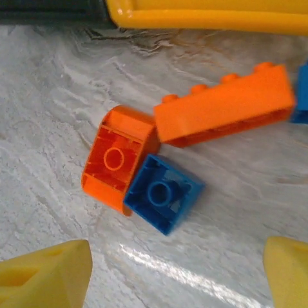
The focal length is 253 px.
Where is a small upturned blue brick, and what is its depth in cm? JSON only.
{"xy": [162, 194], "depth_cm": 14.0}
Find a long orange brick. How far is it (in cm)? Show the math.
Location: (225, 113)
Opposite edges: (155, 123), (292, 86)
Size in the image = sqrt((292 - 155)^2 + (123 - 86)^2) = 142 px
True size ≈ 6.4 cm
Depth = focal length * true size / size in the image = 253 * 6.4 / 142 = 11.4 cm
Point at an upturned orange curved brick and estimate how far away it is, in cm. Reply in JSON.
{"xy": [115, 158], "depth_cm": 14.6}
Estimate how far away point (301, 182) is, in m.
0.131
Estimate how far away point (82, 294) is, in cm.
8.7
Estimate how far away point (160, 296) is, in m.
0.152
